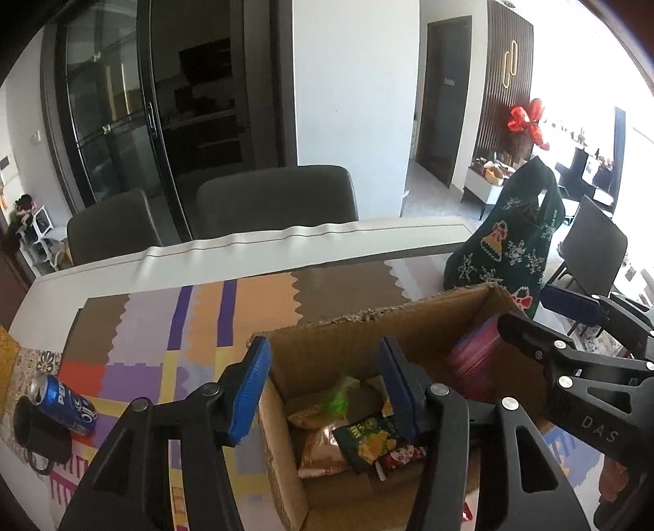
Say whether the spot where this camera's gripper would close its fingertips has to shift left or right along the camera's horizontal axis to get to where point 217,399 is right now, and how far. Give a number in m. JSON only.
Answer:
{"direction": "left", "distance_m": 0.037}

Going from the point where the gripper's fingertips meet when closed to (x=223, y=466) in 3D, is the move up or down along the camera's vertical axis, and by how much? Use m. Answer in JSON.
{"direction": "down", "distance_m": 0.017}

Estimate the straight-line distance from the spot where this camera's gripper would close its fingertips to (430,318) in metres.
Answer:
0.12

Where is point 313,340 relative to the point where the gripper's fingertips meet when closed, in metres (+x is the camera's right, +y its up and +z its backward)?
(-0.008, -0.012, -0.053)

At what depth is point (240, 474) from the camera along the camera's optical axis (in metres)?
0.20

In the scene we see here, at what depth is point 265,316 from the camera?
36.6cm

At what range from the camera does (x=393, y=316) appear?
187 mm

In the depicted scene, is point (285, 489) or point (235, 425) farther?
point (285, 489)

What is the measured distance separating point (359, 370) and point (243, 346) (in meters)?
0.17

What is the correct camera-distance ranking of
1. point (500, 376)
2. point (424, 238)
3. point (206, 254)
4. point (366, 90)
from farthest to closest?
1. point (366, 90)
2. point (424, 238)
3. point (206, 254)
4. point (500, 376)

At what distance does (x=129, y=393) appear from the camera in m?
0.25

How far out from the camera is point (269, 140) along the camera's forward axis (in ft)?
3.92

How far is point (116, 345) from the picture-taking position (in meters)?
0.31

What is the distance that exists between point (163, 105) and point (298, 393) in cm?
374.1

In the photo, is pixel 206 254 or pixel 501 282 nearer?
pixel 501 282

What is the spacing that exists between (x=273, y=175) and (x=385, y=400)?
48.8 centimetres

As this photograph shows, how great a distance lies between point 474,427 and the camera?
0.06 meters

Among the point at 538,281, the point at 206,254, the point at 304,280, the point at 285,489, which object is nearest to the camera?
the point at 285,489

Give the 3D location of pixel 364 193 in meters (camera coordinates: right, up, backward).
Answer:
(0.223, 0.468, -1.326)

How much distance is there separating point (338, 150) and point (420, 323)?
1.14 meters

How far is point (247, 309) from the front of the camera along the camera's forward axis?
1.235 ft

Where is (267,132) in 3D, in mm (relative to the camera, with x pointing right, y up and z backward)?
(-302, 779, -1167)

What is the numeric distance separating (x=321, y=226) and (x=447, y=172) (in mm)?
2712

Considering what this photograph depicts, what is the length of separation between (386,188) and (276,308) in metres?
1.17

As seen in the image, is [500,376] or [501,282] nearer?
[500,376]

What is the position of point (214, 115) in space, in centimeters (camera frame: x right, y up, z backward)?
(-128.5, 190.5, -228.9)

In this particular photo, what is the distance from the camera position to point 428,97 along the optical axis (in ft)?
7.95
